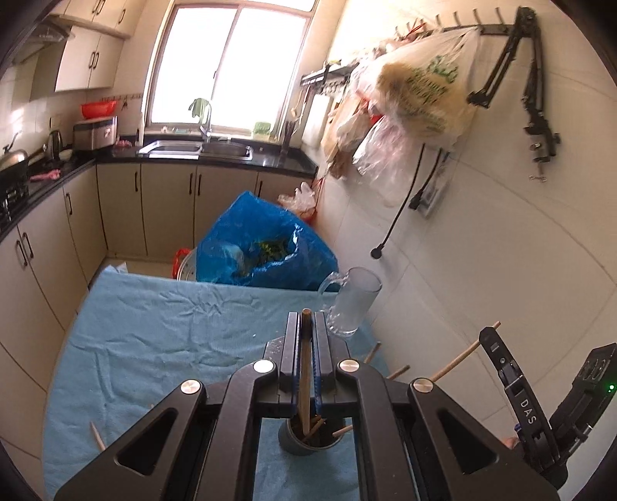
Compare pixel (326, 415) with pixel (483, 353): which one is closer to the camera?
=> Pixel (326, 415).
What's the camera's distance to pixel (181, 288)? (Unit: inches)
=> ~19.9 in.
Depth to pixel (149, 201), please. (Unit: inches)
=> ~48.0 in.
